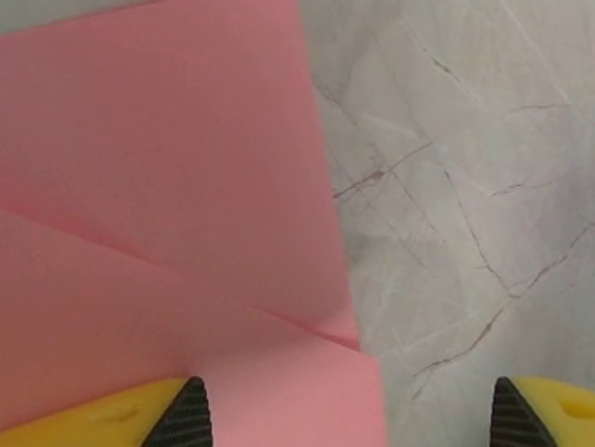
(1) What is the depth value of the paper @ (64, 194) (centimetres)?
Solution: 7.9
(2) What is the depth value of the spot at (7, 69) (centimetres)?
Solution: 7.1
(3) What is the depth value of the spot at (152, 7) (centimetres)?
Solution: 7.9
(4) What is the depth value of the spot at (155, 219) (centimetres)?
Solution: 8.7
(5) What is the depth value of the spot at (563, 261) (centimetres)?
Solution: 16.1
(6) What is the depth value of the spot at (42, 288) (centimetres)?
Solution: 8.0
